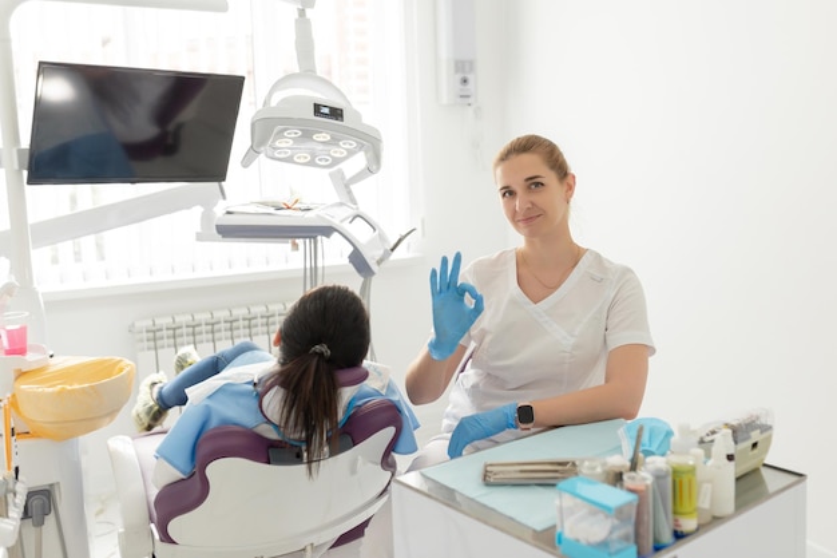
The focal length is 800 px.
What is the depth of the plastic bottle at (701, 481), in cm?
106.7
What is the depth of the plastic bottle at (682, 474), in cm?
103.4
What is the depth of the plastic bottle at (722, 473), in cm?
108.5
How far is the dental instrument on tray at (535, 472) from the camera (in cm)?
123.7
